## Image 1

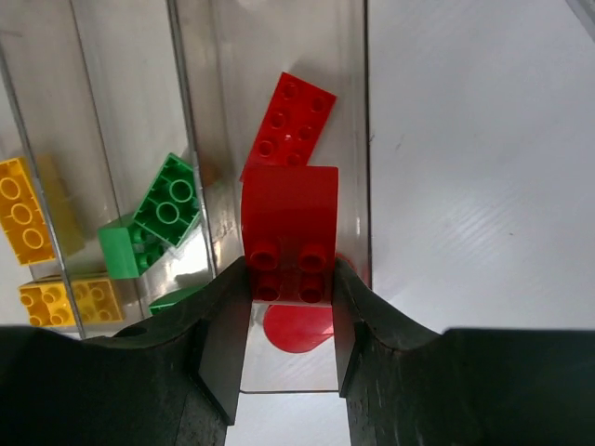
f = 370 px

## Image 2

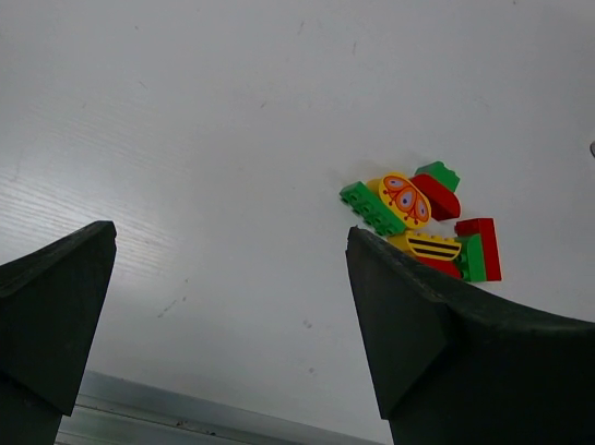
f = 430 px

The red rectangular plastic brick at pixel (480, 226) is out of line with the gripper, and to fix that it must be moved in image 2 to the left.
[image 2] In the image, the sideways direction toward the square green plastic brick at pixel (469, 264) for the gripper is right.
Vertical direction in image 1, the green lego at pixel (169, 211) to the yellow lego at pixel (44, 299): down.
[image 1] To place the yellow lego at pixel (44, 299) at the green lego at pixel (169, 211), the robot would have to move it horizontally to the right in the image.
